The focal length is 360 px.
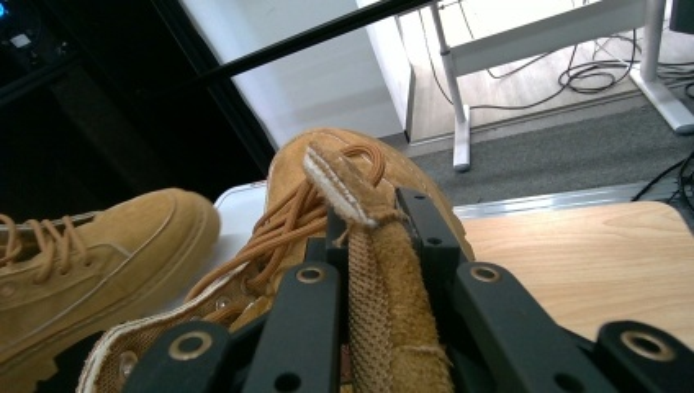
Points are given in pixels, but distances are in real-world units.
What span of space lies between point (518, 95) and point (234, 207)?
1.735 meters

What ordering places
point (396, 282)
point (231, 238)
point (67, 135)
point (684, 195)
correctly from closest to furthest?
point (396, 282)
point (231, 238)
point (684, 195)
point (67, 135)

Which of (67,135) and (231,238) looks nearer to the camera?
(231,238)

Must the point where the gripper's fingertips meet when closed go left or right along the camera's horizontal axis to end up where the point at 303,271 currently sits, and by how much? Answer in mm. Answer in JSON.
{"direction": "left", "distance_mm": 18}

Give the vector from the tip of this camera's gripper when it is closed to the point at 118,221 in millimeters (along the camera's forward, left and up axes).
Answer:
(197, 208, -16)

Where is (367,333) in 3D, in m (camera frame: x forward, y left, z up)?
(0.070, -0.004, -0.027)

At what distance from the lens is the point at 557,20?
1.403 meters

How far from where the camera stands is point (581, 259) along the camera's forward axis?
0.399 metres

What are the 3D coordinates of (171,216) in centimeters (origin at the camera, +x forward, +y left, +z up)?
(31.9, 15.8, -1.9)

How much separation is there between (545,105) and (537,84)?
8.45 inches

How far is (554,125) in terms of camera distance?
1.518 metres

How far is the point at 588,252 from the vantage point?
0.401m

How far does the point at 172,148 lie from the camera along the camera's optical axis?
1415 mm

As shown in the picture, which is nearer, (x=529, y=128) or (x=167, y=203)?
(x=167, y=203)

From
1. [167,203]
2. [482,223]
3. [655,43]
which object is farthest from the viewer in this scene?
[655,43]

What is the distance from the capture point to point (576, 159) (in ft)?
4.362

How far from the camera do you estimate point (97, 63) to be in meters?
1.172

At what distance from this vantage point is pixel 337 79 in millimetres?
1684

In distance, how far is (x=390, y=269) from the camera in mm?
78

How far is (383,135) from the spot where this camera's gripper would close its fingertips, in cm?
177.8

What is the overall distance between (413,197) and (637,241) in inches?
16.38

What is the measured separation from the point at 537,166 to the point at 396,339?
4.959ft

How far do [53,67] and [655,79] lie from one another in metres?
2.195

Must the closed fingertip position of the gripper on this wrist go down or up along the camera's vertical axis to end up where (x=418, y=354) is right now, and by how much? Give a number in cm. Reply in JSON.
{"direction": "down", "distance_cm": 2.3}

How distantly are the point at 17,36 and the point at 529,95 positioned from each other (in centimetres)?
199.4

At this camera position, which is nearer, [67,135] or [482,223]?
[482,223]

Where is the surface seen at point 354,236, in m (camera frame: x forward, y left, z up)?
(0.085, -0.002, -0.010)
